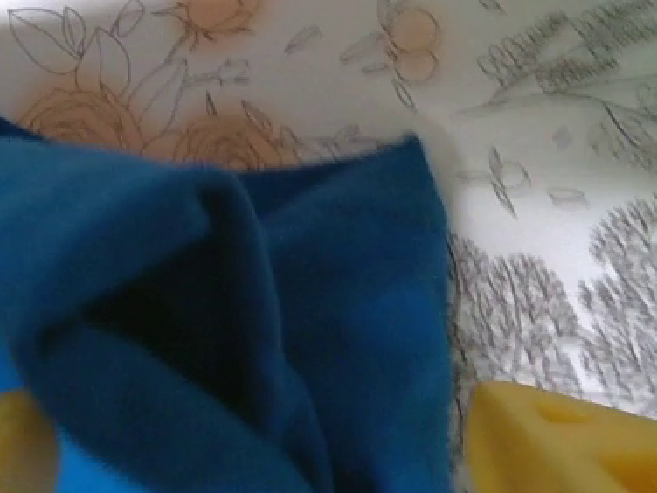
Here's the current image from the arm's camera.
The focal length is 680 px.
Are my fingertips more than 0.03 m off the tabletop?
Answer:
yep
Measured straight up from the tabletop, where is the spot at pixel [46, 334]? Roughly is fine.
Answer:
~0.08 m
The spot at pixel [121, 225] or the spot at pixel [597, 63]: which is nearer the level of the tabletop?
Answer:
the spot at pixel [597, 63]
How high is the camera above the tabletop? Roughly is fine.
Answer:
~0.15 m
